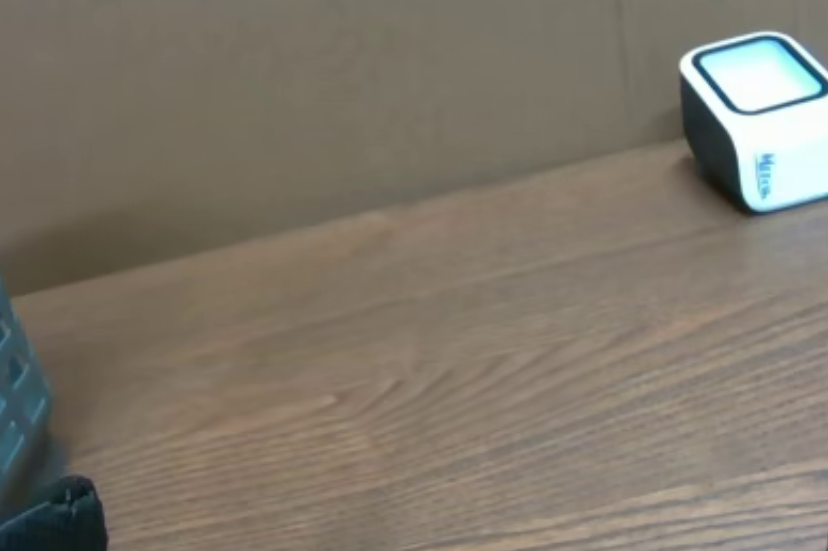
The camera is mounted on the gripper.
Prompt: The gripper needs to line up with the scanner; what side-to-side move does that take?
Response: right: 8.3 inches

Prompt: Teleop check — nudging the hand 28 inches forward, would it still be short of the scanner? True or false?
Response: false

